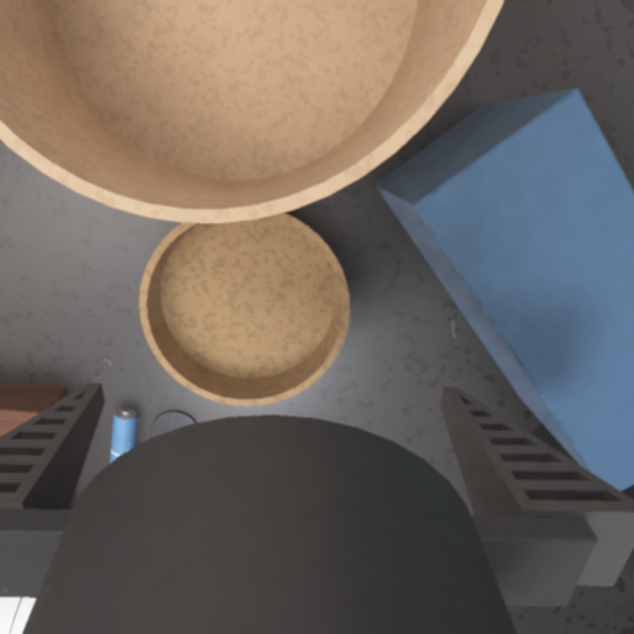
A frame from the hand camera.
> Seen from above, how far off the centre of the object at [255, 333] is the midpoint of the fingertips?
1.5 cm
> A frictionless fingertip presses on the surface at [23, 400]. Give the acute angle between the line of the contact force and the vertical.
90 deg
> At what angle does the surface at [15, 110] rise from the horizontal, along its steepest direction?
90 deg
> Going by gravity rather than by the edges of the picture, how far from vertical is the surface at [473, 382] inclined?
90 deg
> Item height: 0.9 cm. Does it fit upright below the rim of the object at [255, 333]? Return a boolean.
True
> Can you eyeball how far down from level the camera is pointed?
71 deg
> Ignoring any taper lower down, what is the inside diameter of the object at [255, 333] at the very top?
7.7 cm
